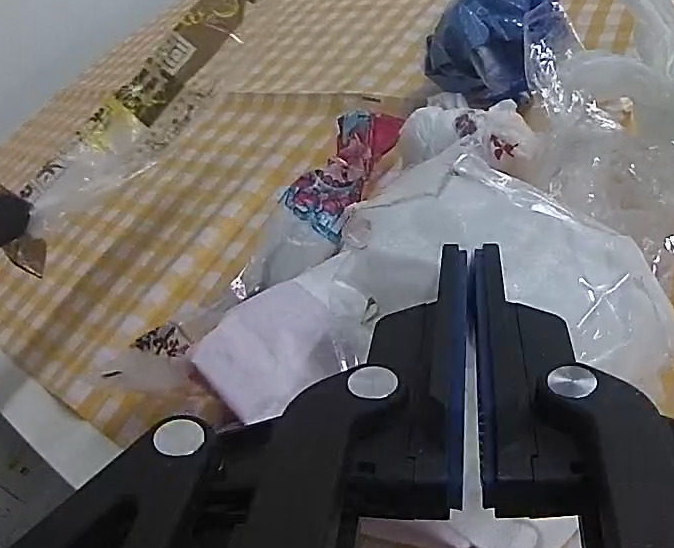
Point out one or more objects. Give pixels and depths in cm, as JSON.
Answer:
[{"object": "white plastic bag", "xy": [549, 273], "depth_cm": 13.5}]

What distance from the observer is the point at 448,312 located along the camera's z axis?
0.10 m

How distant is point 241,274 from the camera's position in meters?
0.31

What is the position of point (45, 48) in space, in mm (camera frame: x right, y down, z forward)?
(-363, -241, 646)

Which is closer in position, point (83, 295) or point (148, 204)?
point (83, 295)

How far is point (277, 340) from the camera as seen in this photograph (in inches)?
7.75

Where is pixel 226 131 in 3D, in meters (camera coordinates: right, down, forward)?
(-0.080, -0.097, 0.423)

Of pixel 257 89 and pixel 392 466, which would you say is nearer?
pixel 392 466

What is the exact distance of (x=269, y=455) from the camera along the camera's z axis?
2.99 inches

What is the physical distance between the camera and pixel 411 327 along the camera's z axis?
105 mm

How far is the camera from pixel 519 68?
0.30 meters

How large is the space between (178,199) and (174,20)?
37.5 cm

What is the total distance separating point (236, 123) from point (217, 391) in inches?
10.92

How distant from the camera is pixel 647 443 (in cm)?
6.8

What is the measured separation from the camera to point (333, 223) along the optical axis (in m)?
0.29

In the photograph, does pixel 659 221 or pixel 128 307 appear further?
pixel 128 307

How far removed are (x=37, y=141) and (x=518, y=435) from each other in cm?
58.1

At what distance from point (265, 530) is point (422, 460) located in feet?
0.08
